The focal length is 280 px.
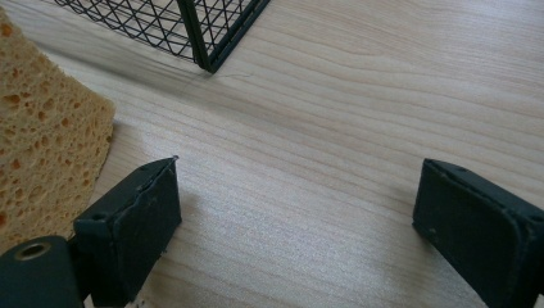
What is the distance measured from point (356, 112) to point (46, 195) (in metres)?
0.116

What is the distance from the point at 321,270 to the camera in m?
0.092

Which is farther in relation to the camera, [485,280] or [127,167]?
[127,167]

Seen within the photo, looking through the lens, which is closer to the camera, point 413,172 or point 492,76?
point 413,172

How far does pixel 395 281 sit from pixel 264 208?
1.93 inches

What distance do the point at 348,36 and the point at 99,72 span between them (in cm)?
12.5

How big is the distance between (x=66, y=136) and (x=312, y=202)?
0.086m

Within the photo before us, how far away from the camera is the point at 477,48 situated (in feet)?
0.456

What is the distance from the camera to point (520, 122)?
117 mm

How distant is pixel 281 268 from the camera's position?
0.302 ft

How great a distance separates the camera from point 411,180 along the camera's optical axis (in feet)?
0.347

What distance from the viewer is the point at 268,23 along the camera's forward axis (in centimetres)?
14.9

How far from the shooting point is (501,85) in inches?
5.00

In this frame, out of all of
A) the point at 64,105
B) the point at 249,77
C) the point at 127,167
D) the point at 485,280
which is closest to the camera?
the point at 485,280

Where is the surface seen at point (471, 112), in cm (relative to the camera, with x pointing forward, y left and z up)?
(12.0, -8.7, 1.8)

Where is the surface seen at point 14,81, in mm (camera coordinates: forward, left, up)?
(73, 68, 19)

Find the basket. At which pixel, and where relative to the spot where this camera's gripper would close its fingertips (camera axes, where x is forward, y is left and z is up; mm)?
[212,39], offset (26, 38, 63)

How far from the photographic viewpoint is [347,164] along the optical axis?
0.109m
